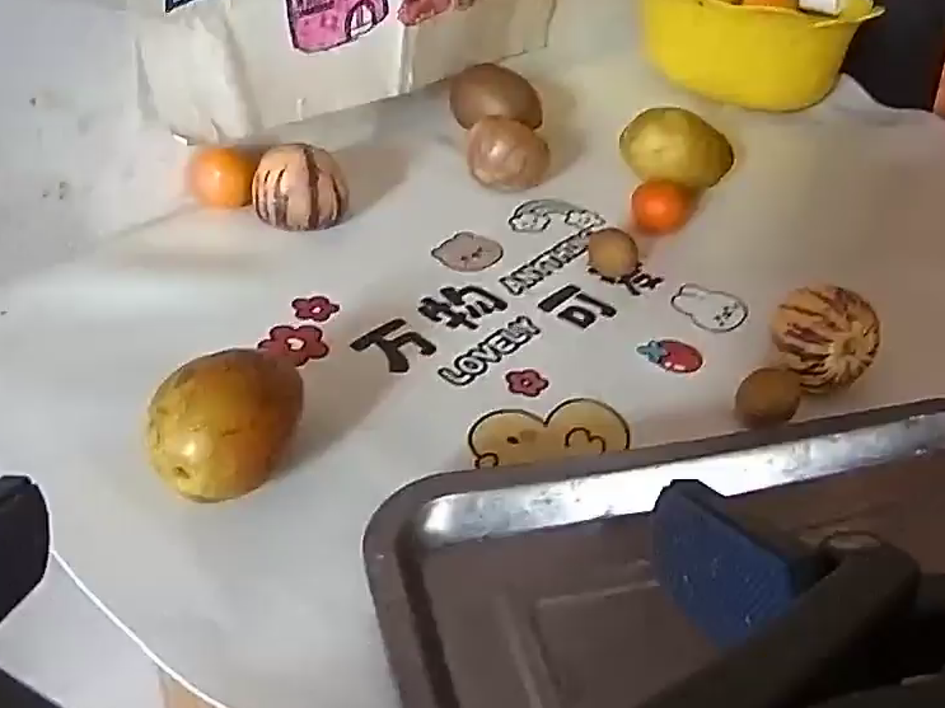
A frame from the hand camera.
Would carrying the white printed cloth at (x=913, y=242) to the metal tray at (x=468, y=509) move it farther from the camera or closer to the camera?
closer

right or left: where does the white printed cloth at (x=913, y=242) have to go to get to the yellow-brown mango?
left

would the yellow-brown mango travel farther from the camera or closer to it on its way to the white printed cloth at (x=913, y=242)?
farther

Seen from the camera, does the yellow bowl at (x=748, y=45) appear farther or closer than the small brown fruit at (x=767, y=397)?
farther

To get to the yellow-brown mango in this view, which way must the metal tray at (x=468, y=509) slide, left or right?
left

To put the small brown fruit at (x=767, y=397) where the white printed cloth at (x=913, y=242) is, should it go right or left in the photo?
right

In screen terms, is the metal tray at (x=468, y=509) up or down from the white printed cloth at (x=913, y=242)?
down

